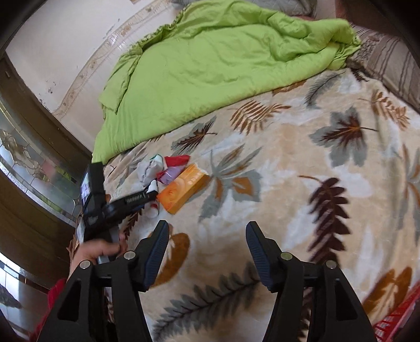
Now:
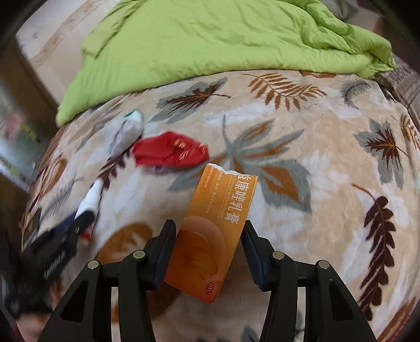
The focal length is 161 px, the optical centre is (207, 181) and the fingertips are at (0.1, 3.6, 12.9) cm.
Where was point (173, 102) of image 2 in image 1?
[181, 144]
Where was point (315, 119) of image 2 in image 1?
[269, 135]
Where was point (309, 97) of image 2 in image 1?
[269, 118]
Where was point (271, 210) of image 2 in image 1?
[236, 204]
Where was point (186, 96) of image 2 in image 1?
[189, 137]
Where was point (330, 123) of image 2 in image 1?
[281, 135]
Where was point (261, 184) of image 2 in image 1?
[232, 189]
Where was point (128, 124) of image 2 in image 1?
[153, 163]
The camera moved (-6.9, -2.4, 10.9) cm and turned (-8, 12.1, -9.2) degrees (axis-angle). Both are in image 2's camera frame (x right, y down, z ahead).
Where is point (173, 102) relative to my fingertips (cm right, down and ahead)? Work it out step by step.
In image 1: (181, 144)
Lens distortion: too large to triangulate
Estimated depth ≈ 28.0 cm
Right of the camera ≈ -6.5 cm
Down from the camera ≈ -15.3 cm
Offset = (right, down, depth) - fingertips = (-6.5, -15.3, 28.0) - (0.1, 3.6, 12.9) = (-6.6, -18.9, 15.1) cm
Would the fingertips close on that exact spot? no
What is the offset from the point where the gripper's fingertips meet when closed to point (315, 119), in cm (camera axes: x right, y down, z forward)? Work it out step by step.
In image 1: (269, 135)
Lens distortion: too large to triangulate
Estimated depth ≈ 16.6 cm
Right of the camera ≈ 14.2 cm
Down from the camera ≈ -8.2 cm
Offset = (right, down, depth) - fingertips = (14.2, -8.2, 16.6) - (0.1, 3.6, 12.9) = (14.1, -11.8, 3.7) cm
Would the fingertips close on that exact spot? no
